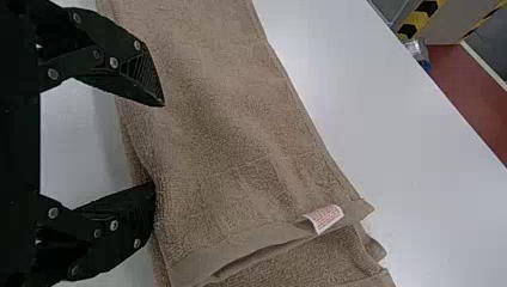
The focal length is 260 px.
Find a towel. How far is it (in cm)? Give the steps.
Location: (227, 148)
Edge pixels: (132, 169), (313, 126)
Size in pixels = √((313 - 132)² + (169 - 126)²) = 186 px
True size ≈ 17.1 cm
Depth = focal length × true size / size in pixels = 260 × 17.1 / 186 = 23.9 cm
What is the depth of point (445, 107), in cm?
36.4
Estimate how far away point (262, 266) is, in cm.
19.0
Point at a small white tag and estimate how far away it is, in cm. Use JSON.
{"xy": [328, 214], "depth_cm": 19.9}
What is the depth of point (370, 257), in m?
0.204
